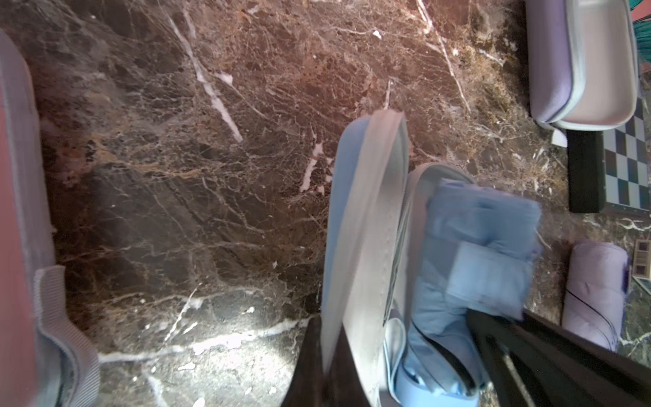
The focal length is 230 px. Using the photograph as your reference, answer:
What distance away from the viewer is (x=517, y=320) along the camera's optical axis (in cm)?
12.4

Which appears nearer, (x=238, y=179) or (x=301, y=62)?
(x=238, y=179)

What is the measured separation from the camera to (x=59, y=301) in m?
0.103

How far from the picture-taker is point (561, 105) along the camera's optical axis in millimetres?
238

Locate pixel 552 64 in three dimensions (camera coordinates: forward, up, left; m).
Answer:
(0.241, 0.131, -0.246)

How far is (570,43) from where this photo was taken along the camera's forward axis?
0.227 m

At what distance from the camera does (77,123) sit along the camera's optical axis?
12.7 cm

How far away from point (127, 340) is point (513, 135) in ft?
1.311

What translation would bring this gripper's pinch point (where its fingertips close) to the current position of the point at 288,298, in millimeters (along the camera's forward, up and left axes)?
(68, -17, 23)

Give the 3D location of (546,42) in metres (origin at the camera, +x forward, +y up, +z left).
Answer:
(0.247, 0.157, -0.246)

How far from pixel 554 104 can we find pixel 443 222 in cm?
22.7

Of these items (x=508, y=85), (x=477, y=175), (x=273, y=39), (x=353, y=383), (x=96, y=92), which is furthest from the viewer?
(x=508, y=85)

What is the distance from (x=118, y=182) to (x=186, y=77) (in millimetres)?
74

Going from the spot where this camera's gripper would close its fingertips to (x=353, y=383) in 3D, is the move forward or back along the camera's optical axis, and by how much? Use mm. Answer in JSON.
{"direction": "back", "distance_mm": 34}

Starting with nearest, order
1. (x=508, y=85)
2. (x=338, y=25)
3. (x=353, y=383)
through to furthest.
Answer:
(x=353, y=383)
(x=338, y=25)
(x=508, y=85)

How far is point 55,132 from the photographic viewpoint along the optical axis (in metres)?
0.124

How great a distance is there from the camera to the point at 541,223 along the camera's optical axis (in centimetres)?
28.3

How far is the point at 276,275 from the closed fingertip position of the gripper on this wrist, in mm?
73

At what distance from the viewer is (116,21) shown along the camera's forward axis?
5.41 inches

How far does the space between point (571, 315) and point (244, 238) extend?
15.24 inches

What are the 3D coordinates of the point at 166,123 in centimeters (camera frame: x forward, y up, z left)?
(14.3, 4.3, 9.6)

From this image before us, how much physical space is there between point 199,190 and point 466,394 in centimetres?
19.9

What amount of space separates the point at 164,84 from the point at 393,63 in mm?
190

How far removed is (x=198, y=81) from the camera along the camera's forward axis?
5.98 inches

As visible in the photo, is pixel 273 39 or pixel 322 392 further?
pixel 273 39

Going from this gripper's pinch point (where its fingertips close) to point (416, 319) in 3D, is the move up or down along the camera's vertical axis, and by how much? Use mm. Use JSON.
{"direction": "down", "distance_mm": 23}

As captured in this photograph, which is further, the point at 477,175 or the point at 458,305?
the point at 477,175
